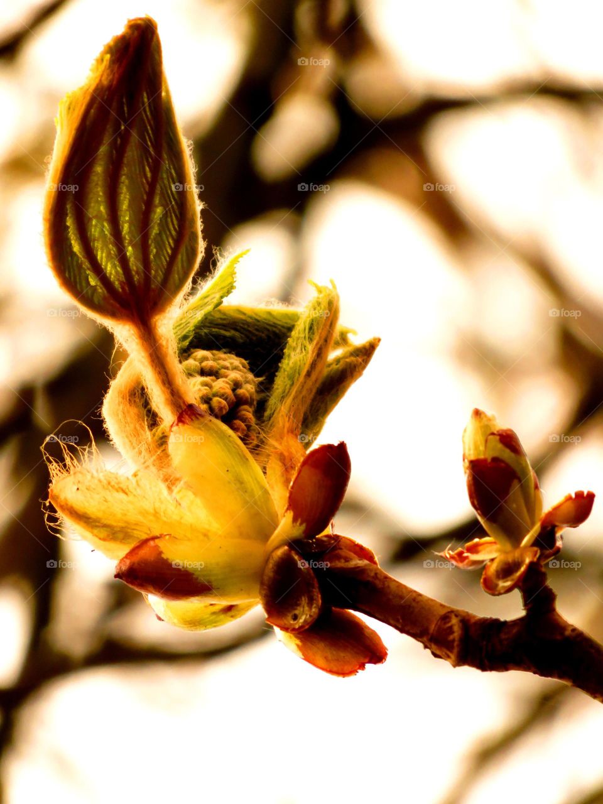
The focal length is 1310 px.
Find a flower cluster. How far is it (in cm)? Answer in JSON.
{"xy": [195, 384], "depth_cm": 17.0}
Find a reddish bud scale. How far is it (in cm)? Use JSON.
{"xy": [157, 573], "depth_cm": 14.8}
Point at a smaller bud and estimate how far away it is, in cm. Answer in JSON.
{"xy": [500, 481], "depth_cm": 14.8}
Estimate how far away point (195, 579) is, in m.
0.149
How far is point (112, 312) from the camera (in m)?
0.162
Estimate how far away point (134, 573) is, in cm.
14.7
